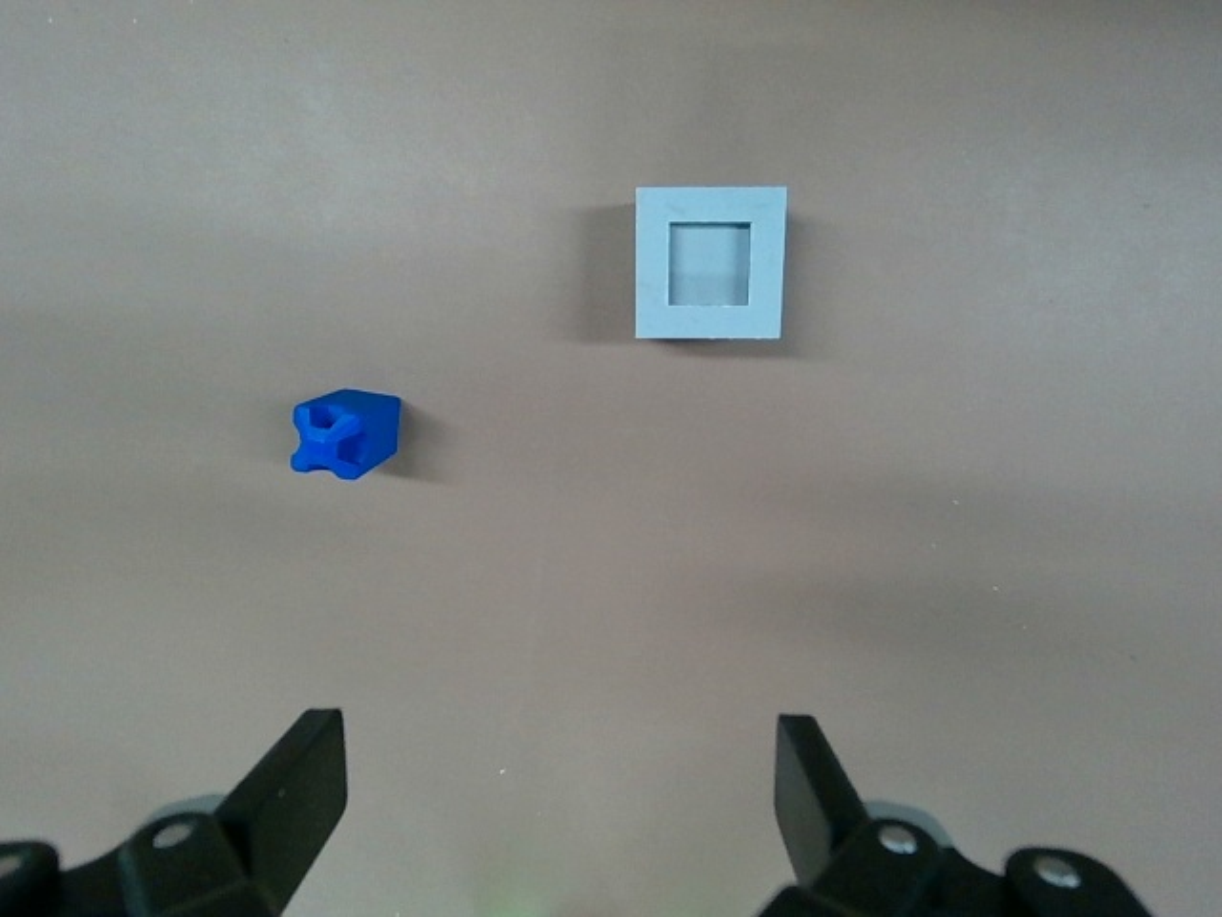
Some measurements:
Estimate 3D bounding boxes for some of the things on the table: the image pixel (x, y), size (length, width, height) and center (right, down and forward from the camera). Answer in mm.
1. blue plastic block: [342, 432]; [54, 48, 83]; [-182, -21, 516] mm

